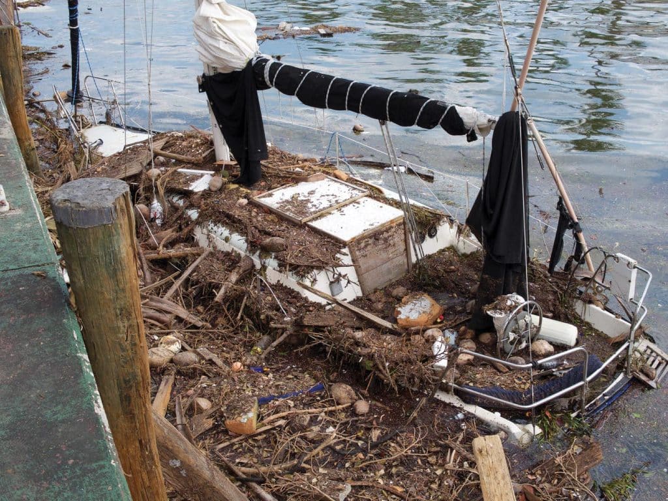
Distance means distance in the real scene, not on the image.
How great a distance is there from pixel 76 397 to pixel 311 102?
5.87 metres

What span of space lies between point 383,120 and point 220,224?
2.64 m

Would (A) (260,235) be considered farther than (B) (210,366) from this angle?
Yes

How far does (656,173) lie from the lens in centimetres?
1443

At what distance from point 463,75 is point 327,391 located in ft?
58.5

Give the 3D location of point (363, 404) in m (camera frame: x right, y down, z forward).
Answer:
(0.29, 1.54, 5.99)

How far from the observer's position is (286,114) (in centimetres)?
1781

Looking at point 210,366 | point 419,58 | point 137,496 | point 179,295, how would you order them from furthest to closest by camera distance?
point 419,58 > point 179,295 > point 210,366 > point 137,496

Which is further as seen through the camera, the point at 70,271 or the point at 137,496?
the point at 137,496

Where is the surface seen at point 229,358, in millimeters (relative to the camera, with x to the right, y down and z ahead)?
(-1150, 1186, 6582)

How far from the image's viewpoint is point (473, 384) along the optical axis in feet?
20.1

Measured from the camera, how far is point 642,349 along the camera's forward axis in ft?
23.2

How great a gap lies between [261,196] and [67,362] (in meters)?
5.80

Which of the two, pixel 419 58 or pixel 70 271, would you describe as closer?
pixel 70 271

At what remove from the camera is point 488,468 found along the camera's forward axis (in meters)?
5.01

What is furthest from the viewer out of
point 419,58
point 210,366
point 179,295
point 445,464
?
point 419,58

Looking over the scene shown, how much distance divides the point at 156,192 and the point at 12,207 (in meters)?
5.16

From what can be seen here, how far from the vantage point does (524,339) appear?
256 inches

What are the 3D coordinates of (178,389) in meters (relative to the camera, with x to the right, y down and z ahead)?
(-1.55, 1.39, 5.98)

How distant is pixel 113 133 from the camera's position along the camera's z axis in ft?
41.4

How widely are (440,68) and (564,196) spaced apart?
55.2 feet

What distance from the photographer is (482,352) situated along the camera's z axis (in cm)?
674

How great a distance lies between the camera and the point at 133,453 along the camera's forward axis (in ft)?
10.4
